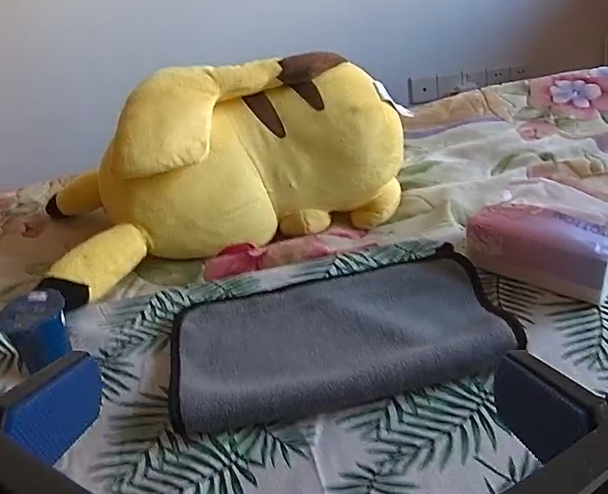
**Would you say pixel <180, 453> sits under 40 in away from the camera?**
yep

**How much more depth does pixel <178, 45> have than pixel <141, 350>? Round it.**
39 in

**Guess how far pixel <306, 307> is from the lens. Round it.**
22 in

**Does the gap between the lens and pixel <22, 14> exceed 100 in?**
nope

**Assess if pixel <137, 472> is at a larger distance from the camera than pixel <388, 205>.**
nope

